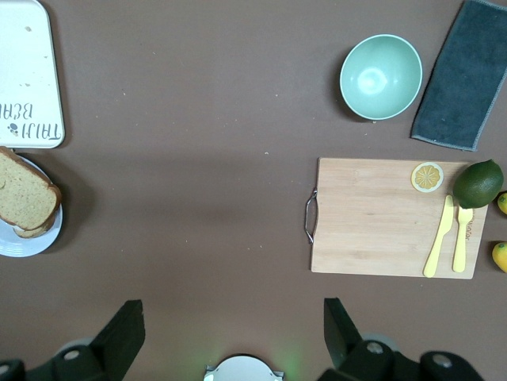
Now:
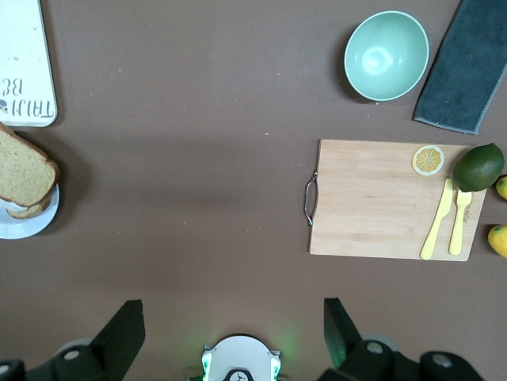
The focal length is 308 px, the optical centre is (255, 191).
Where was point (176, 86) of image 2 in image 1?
[178, 108]
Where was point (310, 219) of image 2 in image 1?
[311, 237]
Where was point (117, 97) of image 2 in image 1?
[122, 119]
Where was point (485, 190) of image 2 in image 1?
[486, 207]
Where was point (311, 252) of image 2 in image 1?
[313, 270]
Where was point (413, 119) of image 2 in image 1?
[411, 137]
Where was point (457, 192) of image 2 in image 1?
[458, 209]
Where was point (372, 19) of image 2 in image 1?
[366, 42]
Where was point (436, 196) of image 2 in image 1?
[437, 213]
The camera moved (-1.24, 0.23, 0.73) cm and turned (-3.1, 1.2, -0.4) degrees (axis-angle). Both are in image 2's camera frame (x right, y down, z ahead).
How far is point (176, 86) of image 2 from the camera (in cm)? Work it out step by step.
Match in image 1: (178, 108)
Lens distortion: small
Corrected for the turn = (178, 108) rotated by (3.1, -1.2, 0.4) degrees = (170, 89)
Disparity in x = 170 - 176 = -6 px, too small to triangulate
Estimated depth ≈ 56.1 cm
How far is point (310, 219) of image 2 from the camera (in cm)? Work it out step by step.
Match in image 1: (311, 237)
Lens distortion: small
Corrected for the turn = (311, 237) rotated by (3.1, -1.2, 0.4) degrees = (304, 220)
Disparity in x = 304 - 310 = -6 px, too small to triangulate
Estimated depth ≈ 62.1 cm
